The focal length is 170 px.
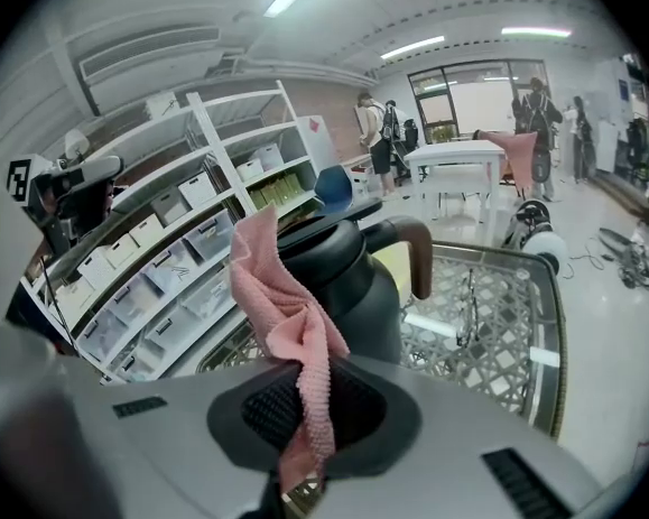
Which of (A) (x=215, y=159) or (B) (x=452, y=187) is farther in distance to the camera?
(A) (x=215, y=159)

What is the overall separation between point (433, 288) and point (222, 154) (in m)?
1.684

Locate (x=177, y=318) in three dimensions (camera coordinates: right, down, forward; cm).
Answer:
(-125.2, 49.5, 110.9)

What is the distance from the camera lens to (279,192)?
1.908 meters

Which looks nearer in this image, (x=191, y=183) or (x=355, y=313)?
(x=355, y=313)

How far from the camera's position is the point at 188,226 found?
1416 mm

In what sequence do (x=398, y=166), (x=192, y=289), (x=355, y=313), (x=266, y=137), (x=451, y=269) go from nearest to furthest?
(x=355, y=313) < (x=451, y=269) < (x=192, y=289) < (x=266, y=137) < (x=398, y=166)

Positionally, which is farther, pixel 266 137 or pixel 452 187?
pixel 266 137

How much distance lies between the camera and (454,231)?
1428mm

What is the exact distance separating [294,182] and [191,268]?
4.982 ft

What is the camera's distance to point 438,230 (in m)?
1.536

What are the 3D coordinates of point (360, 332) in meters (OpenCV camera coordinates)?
(0.029, 0.057, 0.125)

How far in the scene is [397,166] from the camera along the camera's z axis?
3.152m

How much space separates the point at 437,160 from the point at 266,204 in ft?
5.472

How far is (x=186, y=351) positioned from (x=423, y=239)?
201.1cm

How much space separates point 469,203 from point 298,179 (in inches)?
88.12

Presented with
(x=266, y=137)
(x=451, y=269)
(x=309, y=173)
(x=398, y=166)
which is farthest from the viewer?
(x=398, y=166)

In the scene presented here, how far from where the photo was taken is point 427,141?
380.5 centimetres

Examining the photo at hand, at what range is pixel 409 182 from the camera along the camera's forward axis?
3.021 m

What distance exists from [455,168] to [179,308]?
258.0cm

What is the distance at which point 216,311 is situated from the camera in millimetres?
1352

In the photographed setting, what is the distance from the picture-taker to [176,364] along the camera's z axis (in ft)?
3.628

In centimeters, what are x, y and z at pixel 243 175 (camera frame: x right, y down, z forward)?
(-71.8, -76.4, 135.1)
